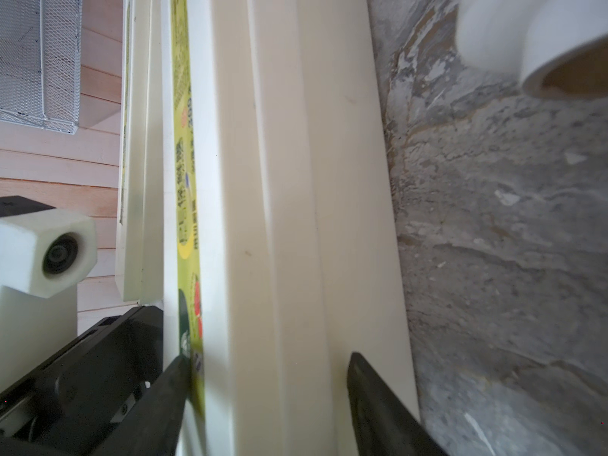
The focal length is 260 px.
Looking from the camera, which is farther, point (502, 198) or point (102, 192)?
point (102, 192)

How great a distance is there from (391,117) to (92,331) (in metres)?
0.201

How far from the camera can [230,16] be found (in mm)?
73

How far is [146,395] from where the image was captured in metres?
0.069

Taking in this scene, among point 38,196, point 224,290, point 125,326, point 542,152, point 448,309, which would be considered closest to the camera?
point 224,290

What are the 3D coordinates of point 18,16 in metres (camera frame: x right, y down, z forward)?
(-0.494, -0.342, 0.373)

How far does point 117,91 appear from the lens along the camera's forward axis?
521 mm

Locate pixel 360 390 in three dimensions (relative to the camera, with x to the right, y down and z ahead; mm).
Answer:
(17, 48, 85)

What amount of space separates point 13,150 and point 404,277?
2.247 feet

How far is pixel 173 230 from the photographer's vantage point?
108 mm

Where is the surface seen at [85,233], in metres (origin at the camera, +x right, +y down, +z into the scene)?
(-0.103, 0.002, 0.107)

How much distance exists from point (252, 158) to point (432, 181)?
0.088 metres

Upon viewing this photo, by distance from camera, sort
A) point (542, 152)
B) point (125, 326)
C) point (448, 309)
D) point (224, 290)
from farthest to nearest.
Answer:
1. point (125, 326)
2. point (448, 309)
3. point (542, 152)
4. point (224, 290)

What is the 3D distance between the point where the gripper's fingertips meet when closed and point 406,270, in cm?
7.8

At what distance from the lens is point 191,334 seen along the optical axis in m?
0.089

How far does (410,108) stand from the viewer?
0.131 metres

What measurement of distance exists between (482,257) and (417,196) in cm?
3.5

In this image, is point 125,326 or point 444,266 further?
point 125,326

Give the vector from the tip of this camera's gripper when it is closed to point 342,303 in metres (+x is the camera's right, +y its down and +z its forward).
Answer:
(0.027, -0.021, 0.010)

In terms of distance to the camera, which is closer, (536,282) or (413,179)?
(536,282)

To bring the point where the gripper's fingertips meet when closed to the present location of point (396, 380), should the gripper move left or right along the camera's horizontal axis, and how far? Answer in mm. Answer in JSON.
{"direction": "right", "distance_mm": 53}

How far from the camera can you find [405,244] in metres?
0.133

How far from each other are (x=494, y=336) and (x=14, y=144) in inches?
28.31

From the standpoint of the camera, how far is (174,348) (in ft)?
0.341

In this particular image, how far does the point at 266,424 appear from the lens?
0.073m

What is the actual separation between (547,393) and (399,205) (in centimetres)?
8.0

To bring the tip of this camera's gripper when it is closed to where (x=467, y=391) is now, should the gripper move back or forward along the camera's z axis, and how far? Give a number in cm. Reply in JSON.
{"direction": "forward", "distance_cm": 2.1}
